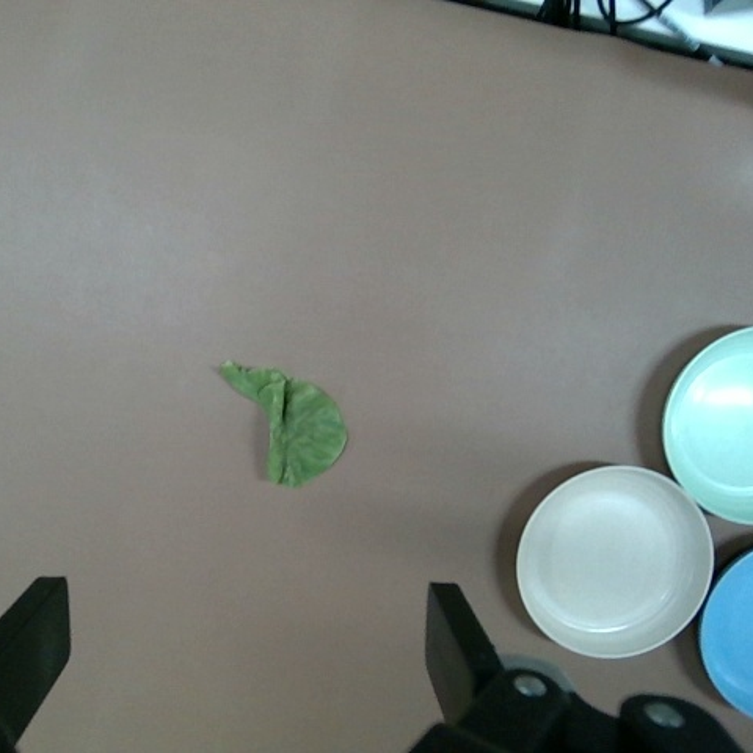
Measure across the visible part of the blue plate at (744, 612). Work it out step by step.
Real span ≈ 15.8 cm
Edge pixels: (742, 557), (742, 709)
Span in the image = 709 − 557 = 152 px
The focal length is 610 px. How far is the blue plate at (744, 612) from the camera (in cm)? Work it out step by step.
Depth = focal length × real span / span in the image = 610 × 15.8 / 152 = 63.4 cm
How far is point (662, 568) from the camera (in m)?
0.621
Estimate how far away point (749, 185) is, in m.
0.606
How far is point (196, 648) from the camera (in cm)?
63.8
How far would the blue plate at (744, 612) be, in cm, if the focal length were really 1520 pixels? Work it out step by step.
Depth = focal length × real span / span in the image = 1520 × 15.8 / 152 = 158.0 cm
